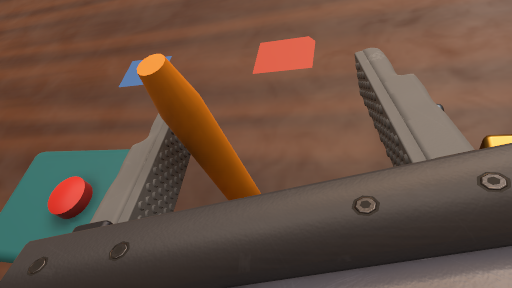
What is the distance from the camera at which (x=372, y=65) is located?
12.6 cm

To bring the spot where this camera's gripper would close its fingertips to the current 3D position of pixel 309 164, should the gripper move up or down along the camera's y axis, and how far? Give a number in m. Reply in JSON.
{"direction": "down", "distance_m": 0.033}

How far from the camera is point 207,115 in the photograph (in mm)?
125

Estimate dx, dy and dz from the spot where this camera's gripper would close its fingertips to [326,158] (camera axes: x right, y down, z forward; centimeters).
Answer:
(3.5, 3.0, 4.3)

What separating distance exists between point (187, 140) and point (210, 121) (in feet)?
0.04

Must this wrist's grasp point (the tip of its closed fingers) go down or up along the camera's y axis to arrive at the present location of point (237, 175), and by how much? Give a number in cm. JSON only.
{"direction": "down", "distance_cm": 3.6}

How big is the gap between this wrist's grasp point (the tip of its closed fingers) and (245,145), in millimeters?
72

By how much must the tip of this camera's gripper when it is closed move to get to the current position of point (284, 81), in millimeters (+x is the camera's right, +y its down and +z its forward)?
(15, -24, 90)

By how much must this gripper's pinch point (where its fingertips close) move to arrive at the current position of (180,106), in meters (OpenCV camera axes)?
(-0.031, 0.009, -0.040)

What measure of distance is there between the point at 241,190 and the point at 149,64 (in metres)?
0.07

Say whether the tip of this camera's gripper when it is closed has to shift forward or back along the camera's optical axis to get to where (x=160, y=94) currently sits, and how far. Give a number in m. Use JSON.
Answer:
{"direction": "back", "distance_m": 0.045}

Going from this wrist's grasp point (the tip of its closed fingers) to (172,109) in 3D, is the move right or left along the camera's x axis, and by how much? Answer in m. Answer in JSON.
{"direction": "left", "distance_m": 0.034}

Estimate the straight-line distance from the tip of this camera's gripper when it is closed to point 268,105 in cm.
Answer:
8.2

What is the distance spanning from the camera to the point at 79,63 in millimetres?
353

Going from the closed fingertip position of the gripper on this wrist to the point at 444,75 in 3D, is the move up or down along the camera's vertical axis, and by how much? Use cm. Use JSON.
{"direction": "up", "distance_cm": 2.0}

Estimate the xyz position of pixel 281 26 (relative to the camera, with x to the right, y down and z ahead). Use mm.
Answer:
(21, -98, 284)

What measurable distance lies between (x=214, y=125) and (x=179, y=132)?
0.01 metres

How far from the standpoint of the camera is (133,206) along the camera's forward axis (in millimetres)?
104

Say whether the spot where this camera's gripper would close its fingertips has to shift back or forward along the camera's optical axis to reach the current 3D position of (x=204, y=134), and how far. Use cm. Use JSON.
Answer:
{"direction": "back", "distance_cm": 2.8}

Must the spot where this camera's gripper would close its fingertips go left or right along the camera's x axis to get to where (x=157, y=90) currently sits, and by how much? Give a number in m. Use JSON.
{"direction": "left", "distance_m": 0.037}
